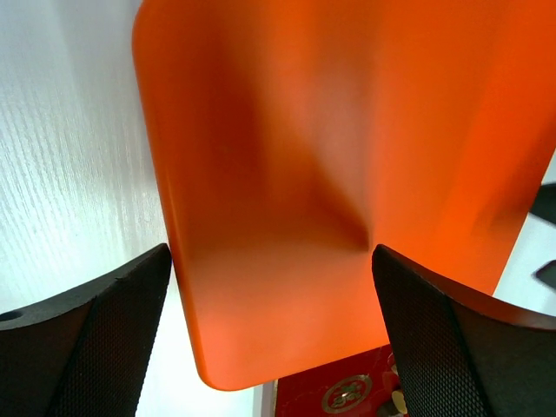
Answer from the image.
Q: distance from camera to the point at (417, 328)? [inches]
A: roughly 4.0 in
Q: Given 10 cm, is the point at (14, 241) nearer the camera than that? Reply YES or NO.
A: NO
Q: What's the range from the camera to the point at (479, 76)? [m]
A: roughly 0.132 m
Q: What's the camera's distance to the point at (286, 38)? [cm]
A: roughly 10.7 cm
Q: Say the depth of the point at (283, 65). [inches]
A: roughly 4.3 in
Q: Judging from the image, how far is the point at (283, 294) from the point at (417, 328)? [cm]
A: roughly 6.3 cm
